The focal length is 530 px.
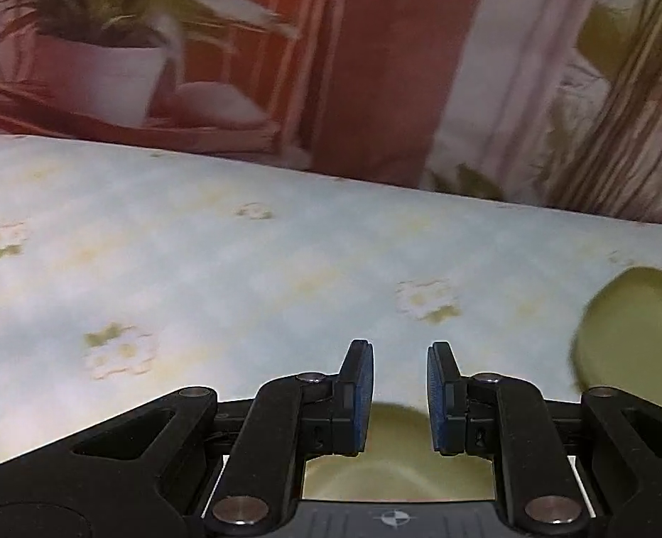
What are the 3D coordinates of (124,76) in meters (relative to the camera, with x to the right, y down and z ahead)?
(-0.189, -0.167, 0.434)

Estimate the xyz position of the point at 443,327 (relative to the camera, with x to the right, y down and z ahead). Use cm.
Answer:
(7.0, 3.7, 32.9)

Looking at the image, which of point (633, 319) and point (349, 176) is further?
point (349, 176)

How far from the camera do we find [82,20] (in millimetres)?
396

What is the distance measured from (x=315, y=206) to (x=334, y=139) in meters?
0.10

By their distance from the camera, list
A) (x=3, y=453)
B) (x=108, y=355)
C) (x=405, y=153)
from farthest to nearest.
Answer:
(x=405, y=153)
(x=108, y=355)
(x=3, y=453)

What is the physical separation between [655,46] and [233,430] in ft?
1.48

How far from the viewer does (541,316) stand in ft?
1.13

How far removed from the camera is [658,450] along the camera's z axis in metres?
0.07

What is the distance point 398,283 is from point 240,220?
121 millimetres

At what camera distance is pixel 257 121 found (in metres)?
0.47

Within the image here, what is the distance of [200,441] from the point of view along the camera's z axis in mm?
87

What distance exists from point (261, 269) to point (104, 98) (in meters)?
0.25

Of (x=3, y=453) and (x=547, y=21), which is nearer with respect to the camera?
(x=3, y=453)

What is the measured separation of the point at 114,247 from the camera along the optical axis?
1.103ft

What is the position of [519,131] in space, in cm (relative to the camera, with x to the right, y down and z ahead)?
(16.8, -12.3, 44.9)

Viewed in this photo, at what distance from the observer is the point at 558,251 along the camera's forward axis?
40.0 cm

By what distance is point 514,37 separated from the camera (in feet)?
1.26

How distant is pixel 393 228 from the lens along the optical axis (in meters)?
0.40

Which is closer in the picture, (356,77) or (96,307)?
(96,307)

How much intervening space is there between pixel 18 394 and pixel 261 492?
24.5 cm

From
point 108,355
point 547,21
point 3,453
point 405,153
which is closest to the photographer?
point 3,453

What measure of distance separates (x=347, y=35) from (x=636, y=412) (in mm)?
384
